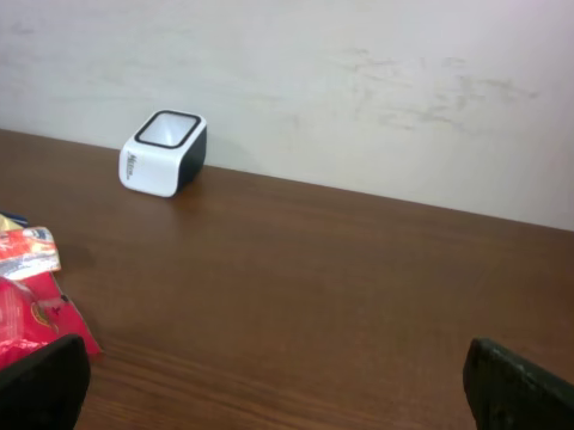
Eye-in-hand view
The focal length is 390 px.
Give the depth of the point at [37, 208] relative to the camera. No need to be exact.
About 47 centimetres.
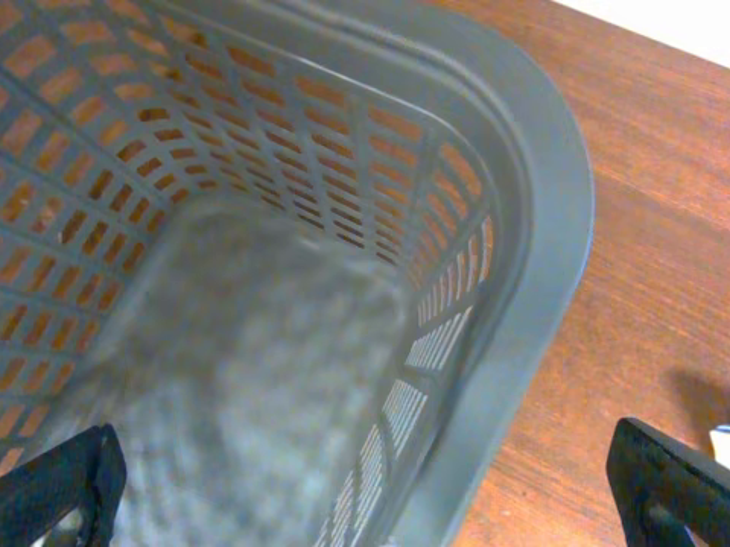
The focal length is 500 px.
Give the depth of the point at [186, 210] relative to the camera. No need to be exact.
About 43 centimetres.
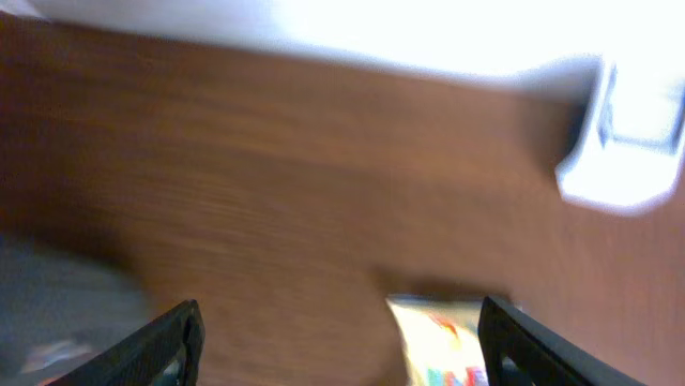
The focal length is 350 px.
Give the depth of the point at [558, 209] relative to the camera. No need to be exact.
About 40 centimetres.
